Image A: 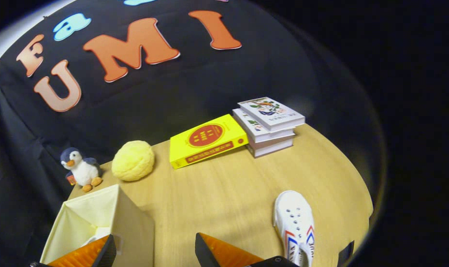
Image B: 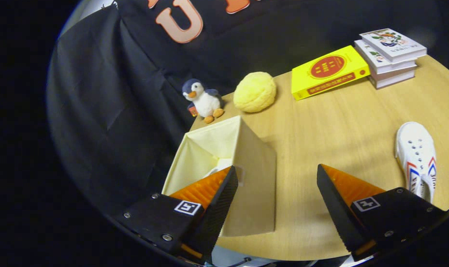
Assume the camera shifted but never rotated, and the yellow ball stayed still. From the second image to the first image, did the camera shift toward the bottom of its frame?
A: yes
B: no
B
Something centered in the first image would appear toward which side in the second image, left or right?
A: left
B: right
B
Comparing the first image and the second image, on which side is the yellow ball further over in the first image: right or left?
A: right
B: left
B
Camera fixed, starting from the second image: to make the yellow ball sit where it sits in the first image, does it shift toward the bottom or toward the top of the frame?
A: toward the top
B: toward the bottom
B
